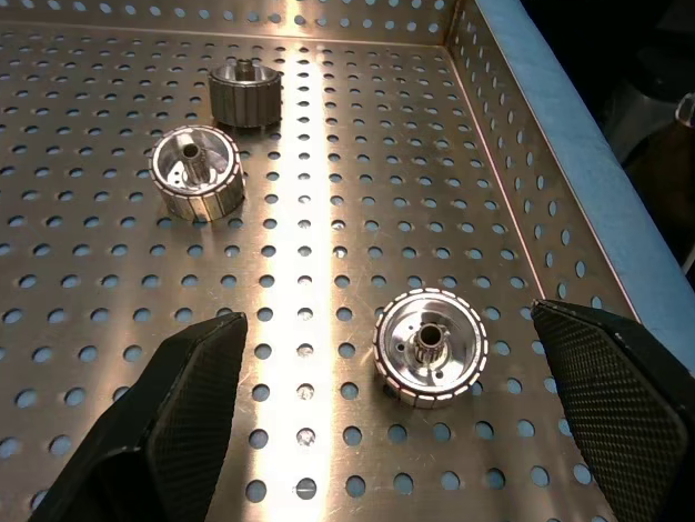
how about pixel column 26, row 201, is it farther than 13 centimeters from the camera
=> yes
What distance separates pixel column 228, row 217 from the camera, in cm? Tell me briefly.
=> Close to 20.2 centimeters.
Is pixel column 614, row 480 further away from the camera than pixel column 434, row 27?
=> no
How far is pixel column 413, row 434 away from pixel column 434, row 27, in cm? Tell me briefly.
=> Best guess: 27.1 centimeters.
